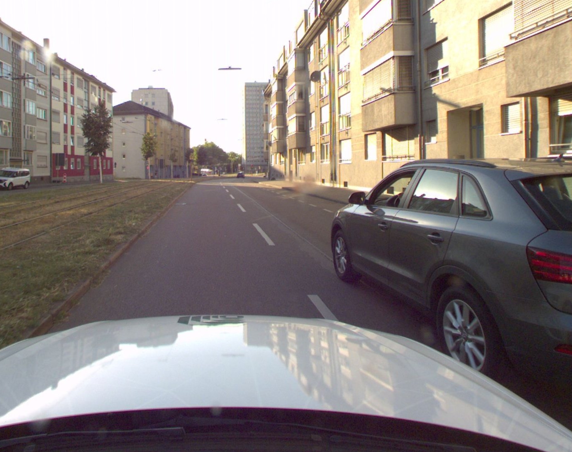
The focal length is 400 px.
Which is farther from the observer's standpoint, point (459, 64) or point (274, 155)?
point (274, 155)

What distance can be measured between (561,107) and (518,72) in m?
1.30

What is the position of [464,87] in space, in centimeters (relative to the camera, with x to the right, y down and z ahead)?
(558, -446, 1392)

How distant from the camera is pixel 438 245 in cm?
340

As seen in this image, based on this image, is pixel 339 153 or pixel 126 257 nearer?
pixel 126 257

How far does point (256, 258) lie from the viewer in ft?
22.9

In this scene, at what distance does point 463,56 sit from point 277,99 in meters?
32.6

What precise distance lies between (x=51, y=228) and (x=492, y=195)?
9.84 metres

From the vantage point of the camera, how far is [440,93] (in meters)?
15.2

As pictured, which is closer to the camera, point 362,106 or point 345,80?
point 362,106

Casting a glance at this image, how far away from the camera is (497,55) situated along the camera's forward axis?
12415 millimetres

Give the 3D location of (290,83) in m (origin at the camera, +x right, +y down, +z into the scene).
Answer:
(0.33, -12.84, 36.27)

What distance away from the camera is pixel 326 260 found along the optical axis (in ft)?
22.7

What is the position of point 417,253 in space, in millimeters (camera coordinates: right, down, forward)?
(1041, 198, 3725)

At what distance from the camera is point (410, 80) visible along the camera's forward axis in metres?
16.8

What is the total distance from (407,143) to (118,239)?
13.9m

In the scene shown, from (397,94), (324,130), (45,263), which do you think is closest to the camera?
(45,263)

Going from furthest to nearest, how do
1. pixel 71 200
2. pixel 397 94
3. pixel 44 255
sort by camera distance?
pixel 71 200 → pixel 397 94 → pixel 44 255

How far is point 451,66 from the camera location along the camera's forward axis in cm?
1441

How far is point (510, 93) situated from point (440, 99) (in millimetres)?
4680

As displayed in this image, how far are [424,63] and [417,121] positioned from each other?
7.24ft

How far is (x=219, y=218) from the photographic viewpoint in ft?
39.5

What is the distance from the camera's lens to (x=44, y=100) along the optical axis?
136ft
